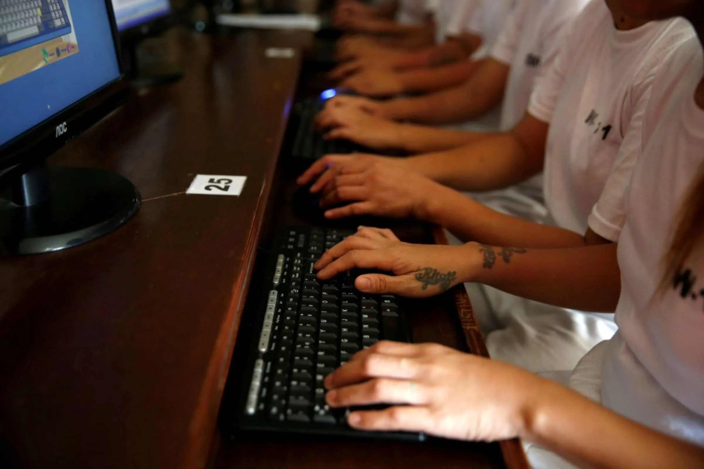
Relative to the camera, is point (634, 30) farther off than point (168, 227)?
Yes
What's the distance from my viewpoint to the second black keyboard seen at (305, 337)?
1052mm, roughly.
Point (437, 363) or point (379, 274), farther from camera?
I think point (379, 274).
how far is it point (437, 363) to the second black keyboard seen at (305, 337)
They're about 194mm apart.
